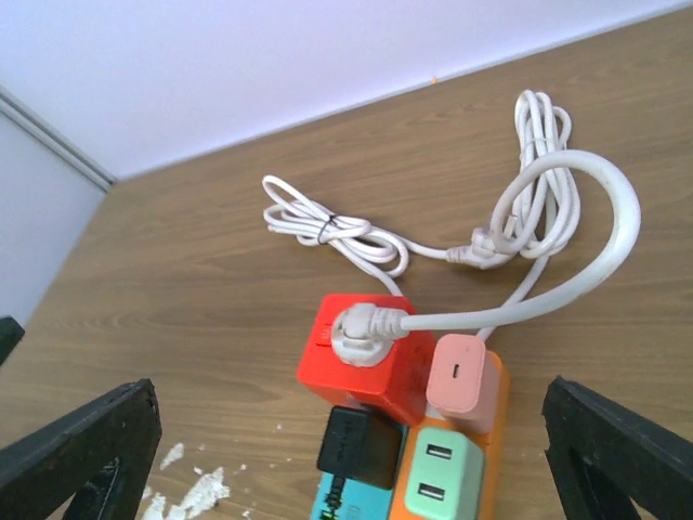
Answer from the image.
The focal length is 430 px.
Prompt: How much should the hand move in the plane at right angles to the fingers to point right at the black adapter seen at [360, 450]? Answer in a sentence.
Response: Pointing the fingers straight at the black adapter seen at [360, 450] calls for a shift of 6 mm to the right and 112 mm down.

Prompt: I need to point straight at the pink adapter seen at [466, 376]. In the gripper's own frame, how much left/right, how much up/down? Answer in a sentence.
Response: To line the gripper up with the pink adapter seen at [466, 376] in its own frame, it should move 61 mm to the right and 78 mm down.

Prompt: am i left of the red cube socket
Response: yes

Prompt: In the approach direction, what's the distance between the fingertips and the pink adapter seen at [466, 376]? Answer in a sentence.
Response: Ignoring sideways offset, the pink adapter seen at [466, 376] is ahead of the fingertips along the gripper's axis by 99 mm.

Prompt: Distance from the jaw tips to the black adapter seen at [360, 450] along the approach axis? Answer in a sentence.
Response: Projected onto the approach axis, the distance from the fingertips to the black adapter seen at [360, 450] comes to 81 mm.

